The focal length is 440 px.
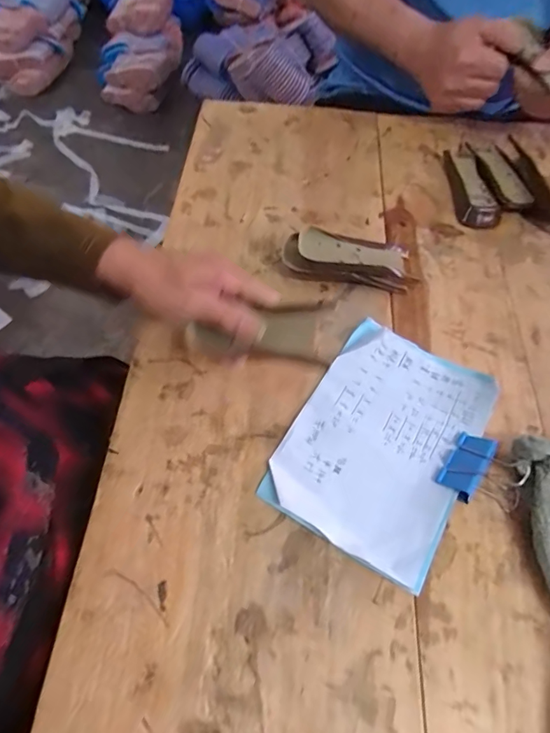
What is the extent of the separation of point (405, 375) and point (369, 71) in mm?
583

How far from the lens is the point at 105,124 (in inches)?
63.50

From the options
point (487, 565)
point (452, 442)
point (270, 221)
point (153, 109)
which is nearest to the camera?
point (487, 565)

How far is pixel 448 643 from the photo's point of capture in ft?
0.976

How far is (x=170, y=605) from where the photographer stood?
29.8cm

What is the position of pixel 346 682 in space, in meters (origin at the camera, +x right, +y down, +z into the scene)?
(0.045, 0.200, 0.284)

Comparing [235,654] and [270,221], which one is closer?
[235,654]

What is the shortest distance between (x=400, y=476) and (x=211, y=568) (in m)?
0.157

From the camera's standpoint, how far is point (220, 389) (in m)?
0.373

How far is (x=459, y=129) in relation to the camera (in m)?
0.571

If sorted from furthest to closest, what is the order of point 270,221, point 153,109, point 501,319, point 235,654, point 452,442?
point 153,109, point 270,221, point 501,319, point 452,442, point 235,654

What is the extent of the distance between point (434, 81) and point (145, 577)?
588 mm

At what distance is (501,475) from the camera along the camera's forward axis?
349 mm

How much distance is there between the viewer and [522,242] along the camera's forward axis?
1.589ft

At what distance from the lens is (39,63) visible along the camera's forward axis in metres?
1.647

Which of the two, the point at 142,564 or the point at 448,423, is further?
the point at 448,423

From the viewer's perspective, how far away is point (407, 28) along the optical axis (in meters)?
0.508

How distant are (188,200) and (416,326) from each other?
278 millimetres

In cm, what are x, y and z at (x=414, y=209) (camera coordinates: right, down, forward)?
(15.8, -17.9, 49.7)

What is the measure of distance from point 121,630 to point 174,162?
1564mm

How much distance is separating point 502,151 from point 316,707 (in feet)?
1.975

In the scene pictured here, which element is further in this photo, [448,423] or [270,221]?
[270,221]

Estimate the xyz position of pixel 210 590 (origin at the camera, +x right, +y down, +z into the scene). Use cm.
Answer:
(-4.5, 15.4, 30.4)
